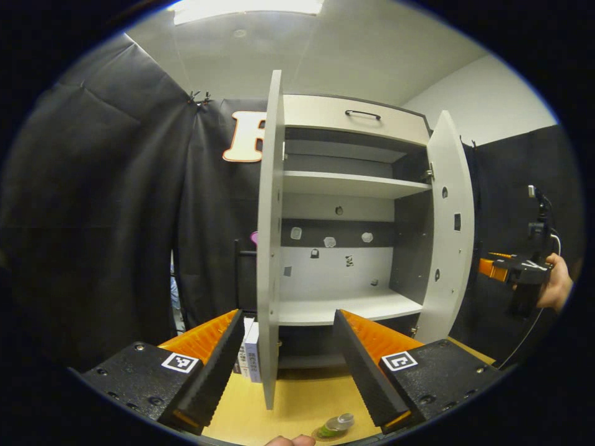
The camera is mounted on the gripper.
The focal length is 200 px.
Estimate the camera's range to point (304, 196). [inches] 29.1
Between point (250, 179) and point (304, 196), what's the distance? [inches] 9.7
what is distance of point (362, 321) to the camera
[inches] 4.6
In three-dimensional space, how far apart are point (334, 144) and point (401, 207)? [inches] 14.7
the depth at point (409, 306)? [inches] 20.3
depth of point (401, 207)
[inches] 27.6
Which has the larger distance to the camera, point (334, 144) or point (250, 209)? point (250, 209)
